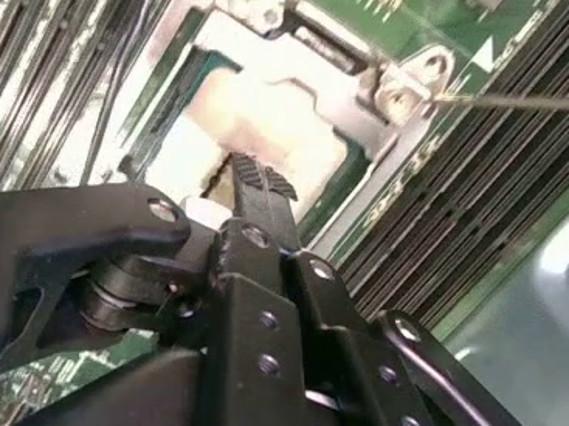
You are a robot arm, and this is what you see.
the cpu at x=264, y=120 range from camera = 6.3 inches
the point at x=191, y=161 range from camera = 6.3 inches
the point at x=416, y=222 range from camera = 7.3 inches
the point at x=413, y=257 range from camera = 7.5 inches
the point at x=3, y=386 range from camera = 7.6 inches
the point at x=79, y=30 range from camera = 5.8 inches
